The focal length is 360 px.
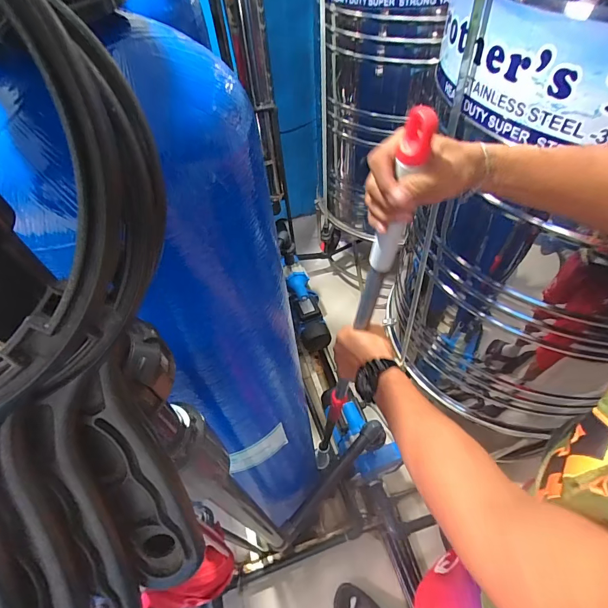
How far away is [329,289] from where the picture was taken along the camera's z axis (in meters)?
2.145

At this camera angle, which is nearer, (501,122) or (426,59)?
(501,122)

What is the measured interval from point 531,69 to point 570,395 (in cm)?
77.5

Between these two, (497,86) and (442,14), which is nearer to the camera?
(497,86)

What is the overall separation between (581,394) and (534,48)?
2.610 feet

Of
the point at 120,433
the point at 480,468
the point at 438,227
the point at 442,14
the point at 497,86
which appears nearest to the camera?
the point at 120,433

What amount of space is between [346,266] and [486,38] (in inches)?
65.53

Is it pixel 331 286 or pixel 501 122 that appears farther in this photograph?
pixel 331 286

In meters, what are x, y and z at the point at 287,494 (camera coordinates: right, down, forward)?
(-0.037, 0.429, 0.821)

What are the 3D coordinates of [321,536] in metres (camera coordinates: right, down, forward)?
(0.058, 0.766, 1.201)

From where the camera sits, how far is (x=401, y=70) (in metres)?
1.246

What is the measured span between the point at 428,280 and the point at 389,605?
1.022 meters

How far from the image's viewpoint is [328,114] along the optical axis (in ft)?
4.622

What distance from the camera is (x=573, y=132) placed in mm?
490

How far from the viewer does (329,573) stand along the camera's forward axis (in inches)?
48.02

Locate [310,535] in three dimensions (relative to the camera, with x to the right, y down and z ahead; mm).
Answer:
(24, 802, 1266)

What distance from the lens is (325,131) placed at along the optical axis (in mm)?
1496

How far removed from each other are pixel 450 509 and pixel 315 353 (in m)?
1.371

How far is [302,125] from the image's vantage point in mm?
1961

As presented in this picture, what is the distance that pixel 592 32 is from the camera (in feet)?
1.390

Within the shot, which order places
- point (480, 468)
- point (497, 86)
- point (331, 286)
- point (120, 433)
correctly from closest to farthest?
point (120, 433), point (480, 468), point (497, 86), point (331, 286)

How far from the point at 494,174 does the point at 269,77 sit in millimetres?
1478

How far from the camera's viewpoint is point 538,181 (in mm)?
381
